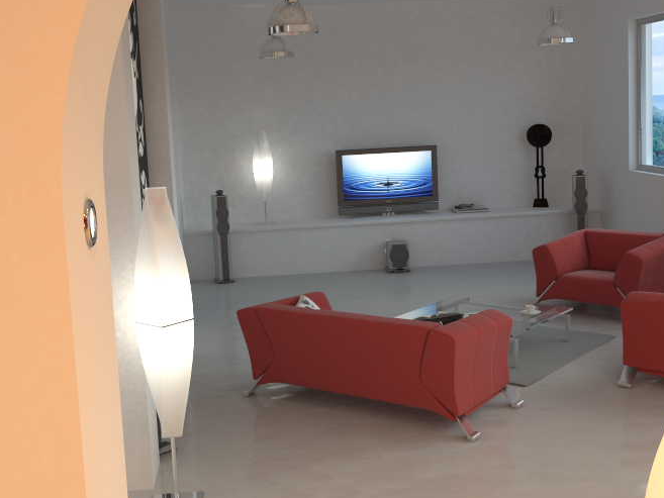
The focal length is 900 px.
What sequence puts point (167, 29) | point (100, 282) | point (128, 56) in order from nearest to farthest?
point (100, 282) → point (128, 56) → point (167, 29)

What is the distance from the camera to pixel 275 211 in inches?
480

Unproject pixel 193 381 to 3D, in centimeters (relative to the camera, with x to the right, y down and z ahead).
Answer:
(-113, 108, 729)

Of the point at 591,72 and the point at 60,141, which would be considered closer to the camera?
the point at 60,141

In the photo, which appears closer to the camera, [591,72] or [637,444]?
[637,444]

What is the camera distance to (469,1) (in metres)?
12.0

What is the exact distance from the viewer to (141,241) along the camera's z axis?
15.7 feet

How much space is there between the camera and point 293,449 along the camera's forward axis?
228 inches

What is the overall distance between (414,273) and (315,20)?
3.61 m

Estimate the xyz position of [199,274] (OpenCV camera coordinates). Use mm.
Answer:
(-1726, 328, 11626)

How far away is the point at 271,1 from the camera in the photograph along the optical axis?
1109 cm

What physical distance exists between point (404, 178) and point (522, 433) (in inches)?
257

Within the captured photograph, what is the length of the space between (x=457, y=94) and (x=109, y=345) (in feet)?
34.9

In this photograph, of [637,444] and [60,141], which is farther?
[637,444]

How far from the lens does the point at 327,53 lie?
11.9 metres

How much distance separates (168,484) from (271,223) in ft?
22.2

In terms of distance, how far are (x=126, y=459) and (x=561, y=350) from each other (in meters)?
4.06

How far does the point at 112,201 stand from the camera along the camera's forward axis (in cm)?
497

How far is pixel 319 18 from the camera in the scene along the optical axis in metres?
11.9

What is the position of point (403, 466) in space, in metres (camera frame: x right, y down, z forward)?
(0.43, 1.30, 5.46)

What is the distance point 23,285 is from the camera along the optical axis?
163cm

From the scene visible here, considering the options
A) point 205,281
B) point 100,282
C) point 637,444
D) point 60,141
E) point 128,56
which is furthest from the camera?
point 205,281

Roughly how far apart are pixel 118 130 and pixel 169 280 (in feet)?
2.95
